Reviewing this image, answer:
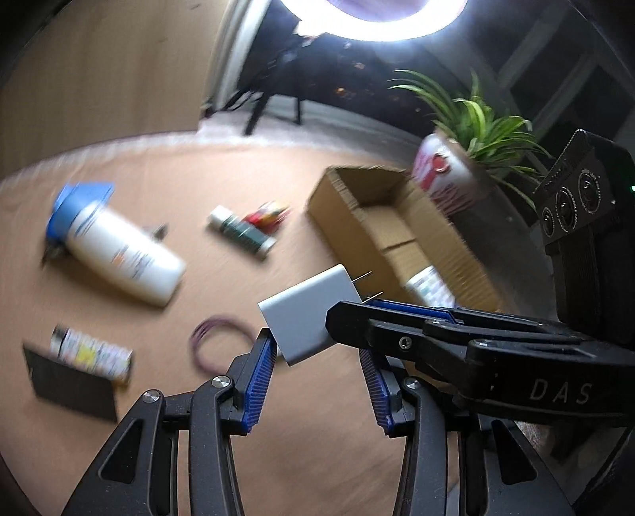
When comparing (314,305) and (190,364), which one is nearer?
(314,305)

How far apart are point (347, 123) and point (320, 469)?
0.685 metres

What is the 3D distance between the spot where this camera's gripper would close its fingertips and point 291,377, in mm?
77

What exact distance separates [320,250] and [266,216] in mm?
70

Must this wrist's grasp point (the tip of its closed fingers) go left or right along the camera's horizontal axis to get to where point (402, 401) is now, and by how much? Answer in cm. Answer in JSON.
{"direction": "right", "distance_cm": 2.8}

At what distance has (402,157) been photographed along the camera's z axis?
583mm

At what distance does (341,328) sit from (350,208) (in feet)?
0.520

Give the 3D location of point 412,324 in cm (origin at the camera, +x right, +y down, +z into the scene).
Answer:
(3.4, 2.0, 8.2)

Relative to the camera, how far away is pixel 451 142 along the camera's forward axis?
31.8cm

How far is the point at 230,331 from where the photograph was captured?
18.3cm

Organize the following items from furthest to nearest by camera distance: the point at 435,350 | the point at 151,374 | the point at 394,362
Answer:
the point at 151,374, the point at 394,362, the point at 435,350

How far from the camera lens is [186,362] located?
155 millimetres

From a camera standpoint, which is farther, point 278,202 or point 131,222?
point 278,202

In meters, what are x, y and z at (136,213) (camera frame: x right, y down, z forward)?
(-0.186, -0.058, 0.194)

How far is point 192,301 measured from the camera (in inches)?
7.14

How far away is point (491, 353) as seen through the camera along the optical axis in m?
0.046

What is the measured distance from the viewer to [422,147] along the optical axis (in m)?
0.380

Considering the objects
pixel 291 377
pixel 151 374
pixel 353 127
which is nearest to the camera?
pixel 151 374

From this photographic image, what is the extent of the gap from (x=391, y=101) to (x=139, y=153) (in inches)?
26.00

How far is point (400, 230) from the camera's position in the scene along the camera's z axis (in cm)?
35.0

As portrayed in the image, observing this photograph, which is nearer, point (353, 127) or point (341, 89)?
point (341, 89)

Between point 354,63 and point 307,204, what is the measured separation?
0.452m

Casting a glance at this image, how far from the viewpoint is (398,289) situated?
0.683 ft

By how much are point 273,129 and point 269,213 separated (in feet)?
0.819

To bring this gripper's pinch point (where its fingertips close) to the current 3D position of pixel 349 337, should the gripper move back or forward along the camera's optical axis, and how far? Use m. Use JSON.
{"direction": "back", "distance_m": 0.038}

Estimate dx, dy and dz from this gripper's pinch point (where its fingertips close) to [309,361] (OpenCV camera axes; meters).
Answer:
(-0.007, 0.042, 0.067)

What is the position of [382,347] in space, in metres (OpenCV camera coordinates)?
(0.022, 0.027, 0.081)
